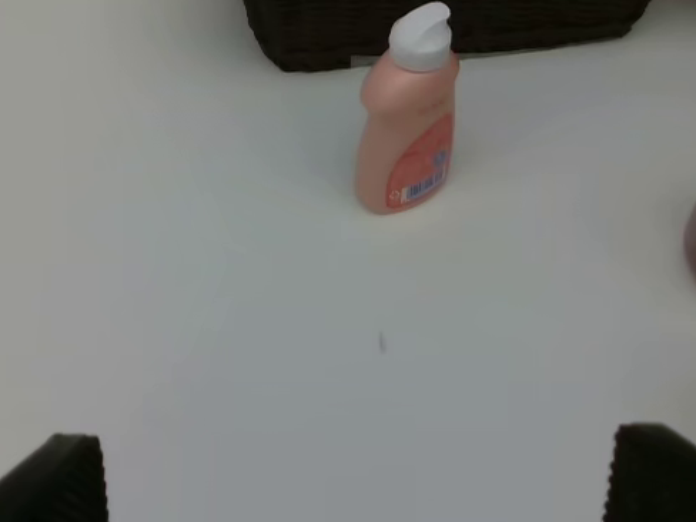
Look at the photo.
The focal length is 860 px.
Please report the distance between the lens and point [285, 414].
1) 1153 millimetres
2) 677 millimetres
3) 397 millimetres
4) 233 millimetres
3
Please report the distance between the lens and point [461, 401].
1) 403 millimetres
2) 1440 millimetres
3) 761 millimetres
1
Please report the distance between the lens and point [267, 53].
1) 333 millimetres
2) 524 millimetres
2
